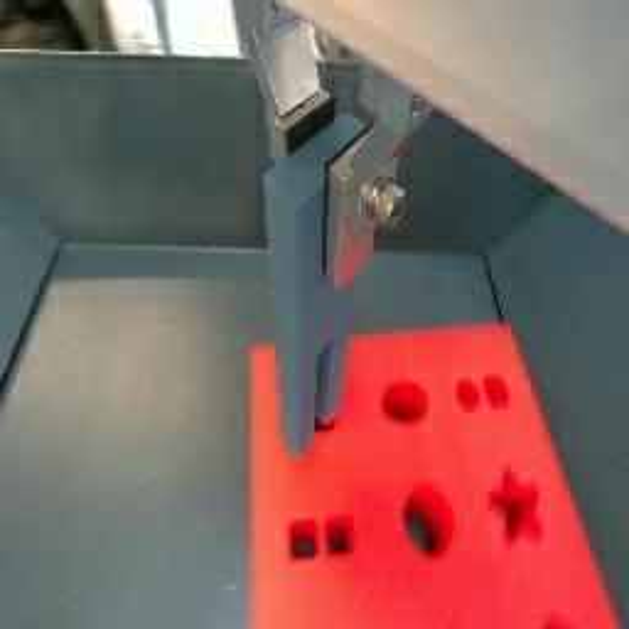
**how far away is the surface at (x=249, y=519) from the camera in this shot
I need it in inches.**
12.3 inches.

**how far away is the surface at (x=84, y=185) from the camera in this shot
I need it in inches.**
15.8 inches.

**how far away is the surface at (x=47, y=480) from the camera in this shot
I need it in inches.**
12.6 inches.

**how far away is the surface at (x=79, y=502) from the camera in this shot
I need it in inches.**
12.3 inches.

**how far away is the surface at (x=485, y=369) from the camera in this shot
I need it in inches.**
12.6 inches.

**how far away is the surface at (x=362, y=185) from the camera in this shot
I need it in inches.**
4.7 inches.

